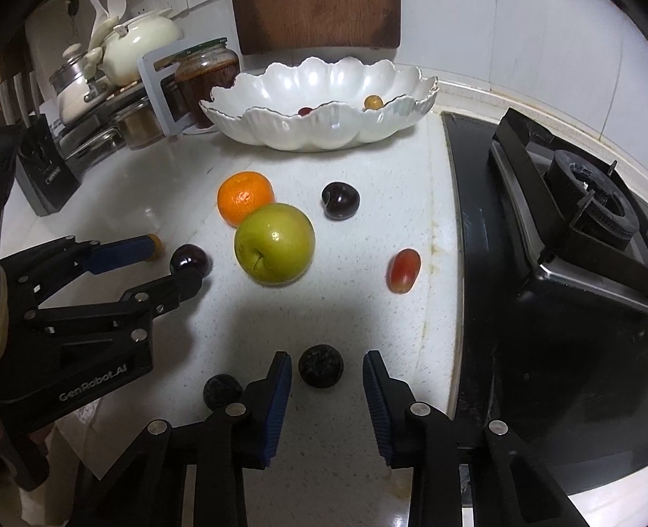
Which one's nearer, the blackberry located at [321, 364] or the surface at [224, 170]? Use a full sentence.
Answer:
Of the blackberry located at [321, 364] and the surface at [224, 170], the lower depth value goes to the blackberry located at [321, 364].
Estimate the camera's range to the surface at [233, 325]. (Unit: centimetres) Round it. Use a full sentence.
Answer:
The camera is separated from the surface at [233, 325] by 16 centimetres.
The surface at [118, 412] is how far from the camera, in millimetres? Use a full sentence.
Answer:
The range from the camera to the surface at [118, 412] is 120 millimetres.
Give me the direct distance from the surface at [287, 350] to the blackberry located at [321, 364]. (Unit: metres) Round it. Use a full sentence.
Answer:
The segment joining the surface at [287, 350] and the blackberry located at [321, 364] has a length of 0.03 metres.
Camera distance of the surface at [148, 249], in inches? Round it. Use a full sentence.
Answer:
The depth of the surface at [148, 249] is 7 inches.
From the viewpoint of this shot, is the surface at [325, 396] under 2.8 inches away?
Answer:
No.
